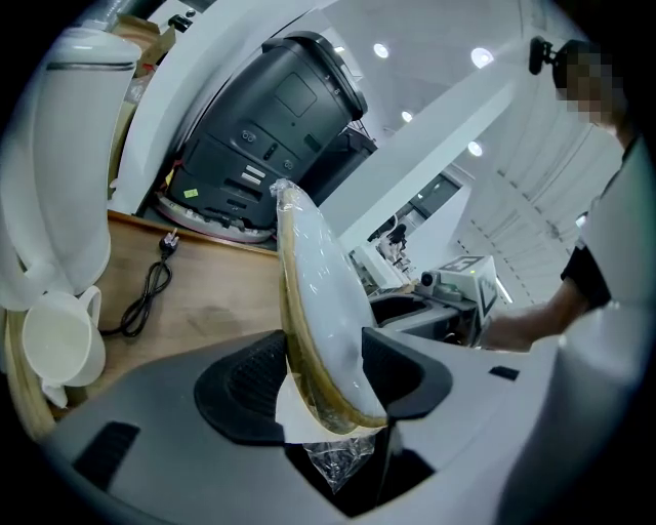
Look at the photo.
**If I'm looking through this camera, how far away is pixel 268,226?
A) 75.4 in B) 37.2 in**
B)

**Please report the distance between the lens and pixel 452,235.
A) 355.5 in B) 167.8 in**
B)

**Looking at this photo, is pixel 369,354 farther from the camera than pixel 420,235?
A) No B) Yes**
A)

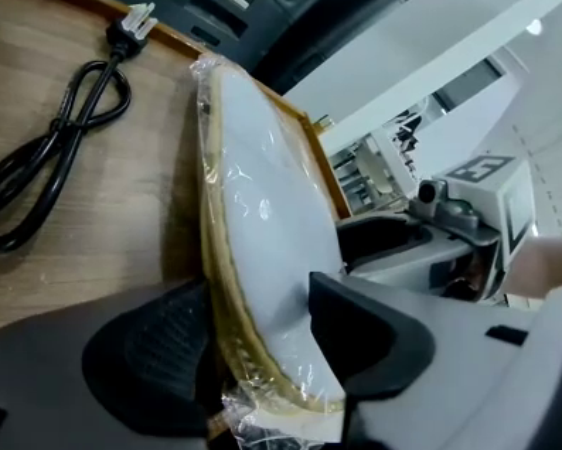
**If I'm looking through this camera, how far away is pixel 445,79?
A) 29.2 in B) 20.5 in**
B)

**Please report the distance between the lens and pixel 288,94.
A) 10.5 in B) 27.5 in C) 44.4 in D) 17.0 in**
B)

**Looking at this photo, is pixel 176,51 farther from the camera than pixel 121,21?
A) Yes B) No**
A)

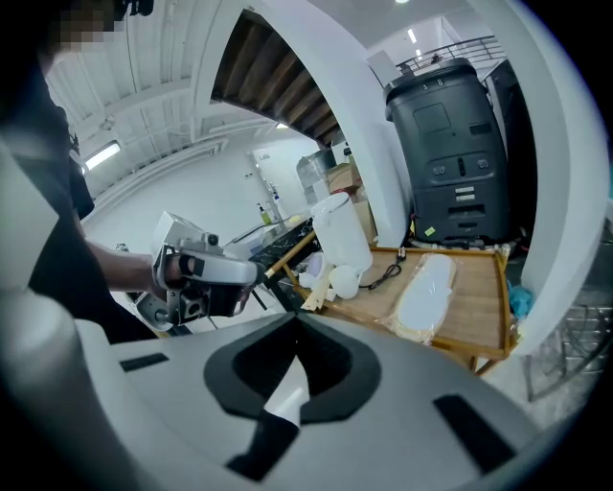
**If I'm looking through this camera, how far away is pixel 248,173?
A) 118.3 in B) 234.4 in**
A)

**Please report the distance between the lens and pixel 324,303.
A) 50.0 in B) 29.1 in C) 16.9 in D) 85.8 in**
C)

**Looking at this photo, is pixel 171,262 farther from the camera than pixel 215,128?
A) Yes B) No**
B)

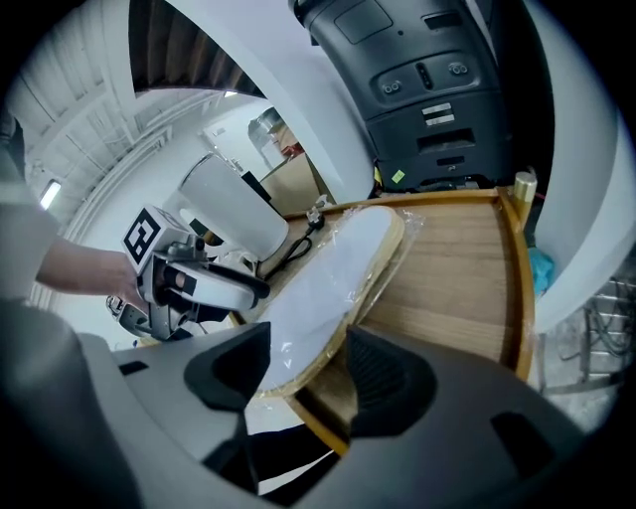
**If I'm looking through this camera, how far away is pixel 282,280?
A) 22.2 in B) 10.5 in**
B)

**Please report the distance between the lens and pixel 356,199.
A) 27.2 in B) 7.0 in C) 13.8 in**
A)

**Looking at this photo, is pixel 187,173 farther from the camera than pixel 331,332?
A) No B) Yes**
B)

